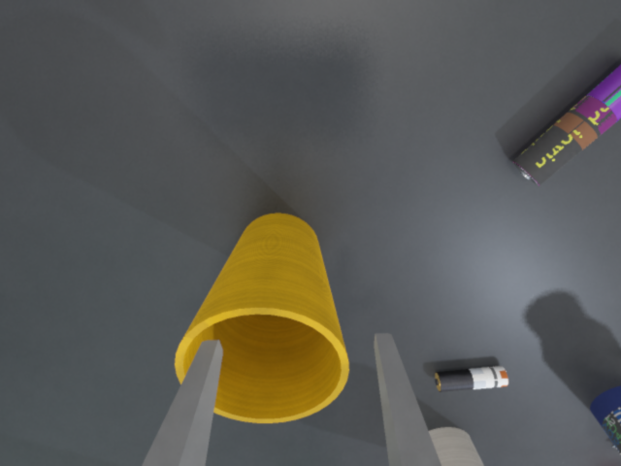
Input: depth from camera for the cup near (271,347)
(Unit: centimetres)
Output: ~18.3cm.
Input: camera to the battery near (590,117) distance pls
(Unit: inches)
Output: ~6.3in.
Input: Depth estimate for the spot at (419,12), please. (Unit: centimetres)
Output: ~15.4cm.
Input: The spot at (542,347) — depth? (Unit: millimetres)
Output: ~260mm.
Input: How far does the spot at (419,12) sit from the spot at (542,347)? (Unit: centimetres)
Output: ~24.4cm.
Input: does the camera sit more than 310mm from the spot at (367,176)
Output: No.
